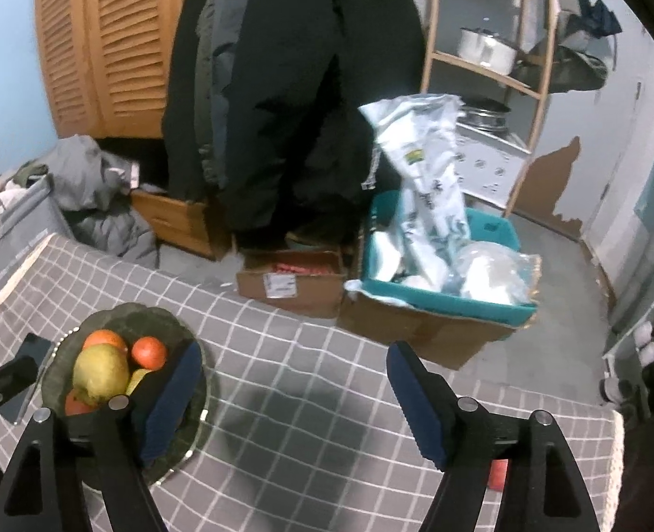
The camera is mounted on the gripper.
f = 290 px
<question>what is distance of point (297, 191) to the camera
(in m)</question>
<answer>about 0.629 metres</answer>
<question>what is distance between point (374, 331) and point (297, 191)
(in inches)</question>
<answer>about 13.3 inches</answer>
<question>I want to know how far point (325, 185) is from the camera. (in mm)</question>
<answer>about 590 millimetres</answer>
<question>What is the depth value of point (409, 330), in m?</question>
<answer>about 0.547 metres</answer>
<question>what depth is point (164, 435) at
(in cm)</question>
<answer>about 6.5 centimetres</answer>
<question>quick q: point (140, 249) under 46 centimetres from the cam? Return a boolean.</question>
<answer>false</answer>
